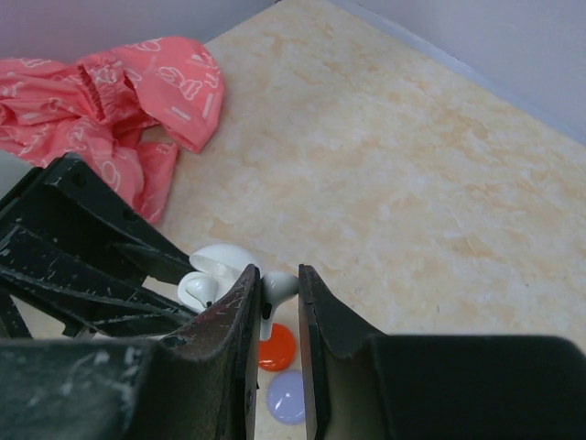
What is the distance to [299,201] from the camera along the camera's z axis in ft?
1.573

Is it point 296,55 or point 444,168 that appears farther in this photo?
point 296,55

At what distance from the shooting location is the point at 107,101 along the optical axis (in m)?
0.430

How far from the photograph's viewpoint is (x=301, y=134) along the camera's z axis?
0.535 m

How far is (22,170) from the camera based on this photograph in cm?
18.7

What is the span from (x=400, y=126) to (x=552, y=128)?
8.76 inches

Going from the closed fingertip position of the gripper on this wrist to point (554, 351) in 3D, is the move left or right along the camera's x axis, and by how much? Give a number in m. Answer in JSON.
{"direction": "right", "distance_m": 0.029}

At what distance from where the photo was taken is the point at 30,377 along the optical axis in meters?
0.031

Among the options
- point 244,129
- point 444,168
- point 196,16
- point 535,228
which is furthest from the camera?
point 196,16

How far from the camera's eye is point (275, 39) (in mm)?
646

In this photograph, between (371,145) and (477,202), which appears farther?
(371,145)

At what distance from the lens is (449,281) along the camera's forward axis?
16.47 inches

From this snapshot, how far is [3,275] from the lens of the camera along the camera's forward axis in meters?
0.170

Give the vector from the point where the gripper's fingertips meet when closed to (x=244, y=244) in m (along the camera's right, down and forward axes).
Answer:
(-0.058, 0.007, 0.303)

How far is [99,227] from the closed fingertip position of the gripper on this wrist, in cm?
12.5

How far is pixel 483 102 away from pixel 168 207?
0.499 metres

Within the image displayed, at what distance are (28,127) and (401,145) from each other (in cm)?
50.3

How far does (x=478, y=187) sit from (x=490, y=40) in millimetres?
236

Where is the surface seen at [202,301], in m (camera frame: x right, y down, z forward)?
(-0.049, 0.042, 0.195)

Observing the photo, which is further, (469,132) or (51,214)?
(469,132)

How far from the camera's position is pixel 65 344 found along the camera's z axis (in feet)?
0.109

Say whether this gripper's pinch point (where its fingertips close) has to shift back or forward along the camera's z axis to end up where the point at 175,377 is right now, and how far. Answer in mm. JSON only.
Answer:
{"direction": "back", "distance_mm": 112}

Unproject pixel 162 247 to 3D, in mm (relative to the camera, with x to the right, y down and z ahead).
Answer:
(-76, 14, 209)

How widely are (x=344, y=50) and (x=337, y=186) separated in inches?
11.30

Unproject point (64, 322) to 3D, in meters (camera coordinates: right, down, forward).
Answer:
(-0.138, 0.060, 0.214)

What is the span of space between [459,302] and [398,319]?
0.074m

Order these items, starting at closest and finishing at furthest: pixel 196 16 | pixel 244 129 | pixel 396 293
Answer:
pixel 396 293 → pixel 244 129 → pixel 196 16
